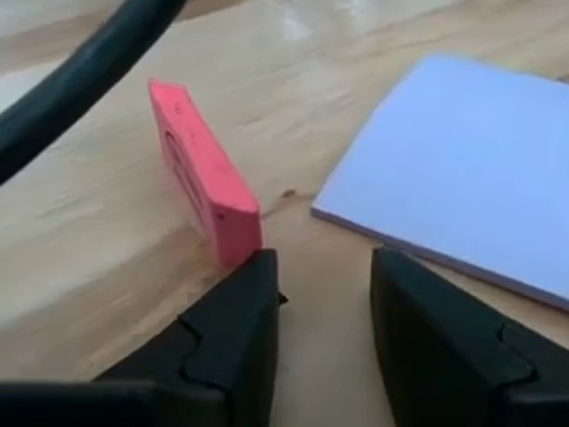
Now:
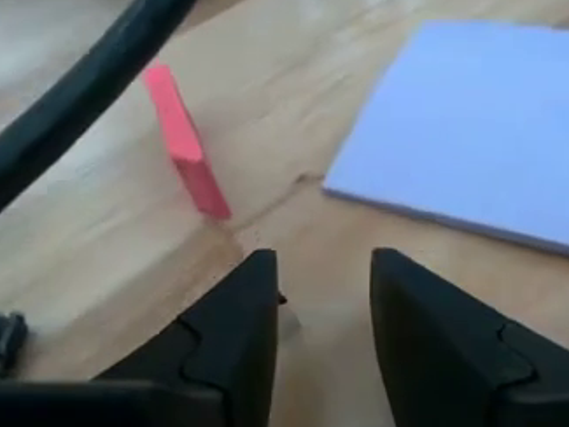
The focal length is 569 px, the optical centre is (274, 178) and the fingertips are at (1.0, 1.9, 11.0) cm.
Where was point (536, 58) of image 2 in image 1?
[542, 108]
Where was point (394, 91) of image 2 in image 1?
[395, 119]
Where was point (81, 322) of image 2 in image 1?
[24, 322]
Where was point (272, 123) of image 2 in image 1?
[259, 132]
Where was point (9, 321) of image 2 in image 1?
out of view
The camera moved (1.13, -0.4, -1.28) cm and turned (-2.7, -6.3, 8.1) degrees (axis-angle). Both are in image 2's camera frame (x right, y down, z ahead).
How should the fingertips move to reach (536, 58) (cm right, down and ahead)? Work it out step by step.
In image 1: (542, 108)
Lens distortion: small
Corrected for the turn = (542, 108) rotated by (2.7, 6.3, -8.1) degrees = (610, 31)
Shift in x = 610 - 536 = 74 px
Pixels from centre = 610 - 274 = 336 px
Depth = (focal length * move right - pixels from centre * move ahead) / shift = (569 * 1.13 - 336 * (-1.28)) / 74 = (642.97 - (-430.08)) / 74 = 1073.05 / 74 = 14.5 cm
Right of the camera = (x - centre x) * depth / focal length = (536 - 274) * 14.5 / 569 = 6.7 cm
Down from the camera = (y - centre y) * depth / focal length = (58 - 178) * 14.5 / 569 = -3.1 cm
Offset = (right, down, depth) - fingertips = (6.7, -3.1, 14.5) - (1.0, 1.9, 11.0) = (5.7, -5.0, 3.5) cm
Between the fingers? no
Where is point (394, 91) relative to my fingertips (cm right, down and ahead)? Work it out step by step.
In image 1: (395, 119)
Lens distortion: small
Corrected for the turn = (395, 119) rotated by (2.7, 6.3, -8.1) degrees = (451, 68)
Shift in x = 451 - 394 = 57 px
Pixels from centre = 451 - 274 = 177 px
Depth = (focal length * move right - pixels from centre * move ahead) / shift = (569 * 1.13 - 177 * (-1.28)) / 57 = (642.97 - (-226.56)) / 57 = 869.53 / 57 = 15.3 cm
Right of the camera = (x - centre x) * depth / focal length = (394 - 274) * 15.3 / 569 = 3.2 cm
Down from the camera = (y - centre y) * depth / focal length = (91 - 178) * 15.3 / 569 = -2.3 cm
Offset = (right, down, depth) - fingertips = (3.2, -2.3, 15.3) - (1.0, 1.9, 11.0) = (2.2, -4.2, 4.3) cm
Between the fingers? no
